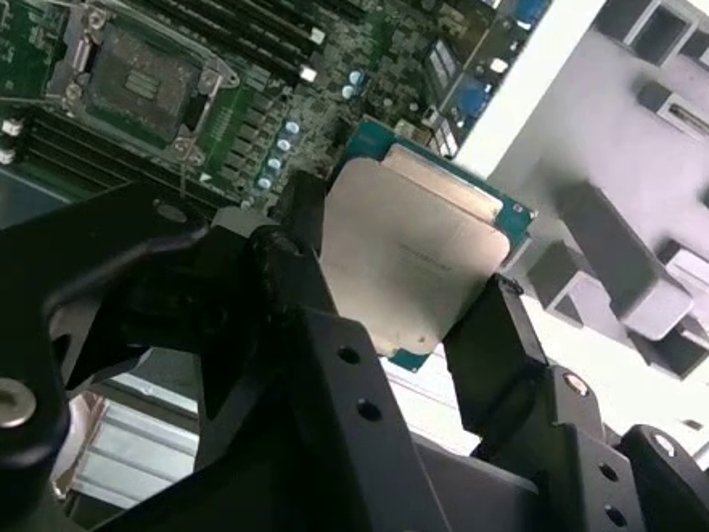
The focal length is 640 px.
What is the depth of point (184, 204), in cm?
10.7
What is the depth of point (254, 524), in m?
0.067
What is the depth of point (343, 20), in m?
0.366
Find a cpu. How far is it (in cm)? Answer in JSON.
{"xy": [415, 256], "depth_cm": 14.4}
